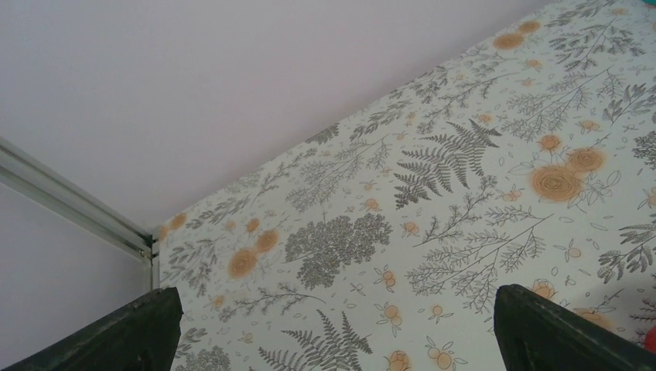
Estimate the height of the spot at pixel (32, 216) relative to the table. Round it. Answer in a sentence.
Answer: Measured up from the table, the spot at pixel (32, 216) is at 14 centimetres.
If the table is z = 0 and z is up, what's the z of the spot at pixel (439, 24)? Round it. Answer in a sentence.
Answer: Measured up from the table, the spot at pixel (439, 24) is at 5 centimetres.
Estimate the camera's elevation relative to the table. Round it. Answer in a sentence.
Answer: The camera is 33 centimetres above the table.
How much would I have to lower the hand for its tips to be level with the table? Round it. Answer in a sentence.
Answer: To bring its tips level with the table, the hand must descend 24 centimetres.
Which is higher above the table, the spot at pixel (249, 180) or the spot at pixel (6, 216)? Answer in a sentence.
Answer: The one that's higher is the spot at pixel (6, 216).
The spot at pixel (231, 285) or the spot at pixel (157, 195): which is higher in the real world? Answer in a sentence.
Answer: The one that's higher is the spot at pixel (157, 195).
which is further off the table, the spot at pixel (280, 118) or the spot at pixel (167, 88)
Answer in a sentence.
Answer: The one that's higher is the spot at pixel (167, 88).
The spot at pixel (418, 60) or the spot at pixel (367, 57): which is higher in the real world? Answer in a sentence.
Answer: The one that's higher is the spot at pixel (367, 57).
